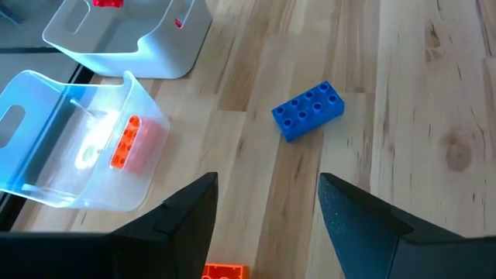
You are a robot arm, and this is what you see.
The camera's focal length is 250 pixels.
Q: I'd like to know the vertical offset, gripper frame, from my fingers' line to the white bin seen at (125, 39).
A: About 74 millimeters up.
Q: how far to the blue block from the fingertips
A: I estimate 152 millimeters.
Q: Find the left/right offset of the white bin seen at (125, 39) relative to the tips of the gripper.
A: My estimate is 211 millimeters left.
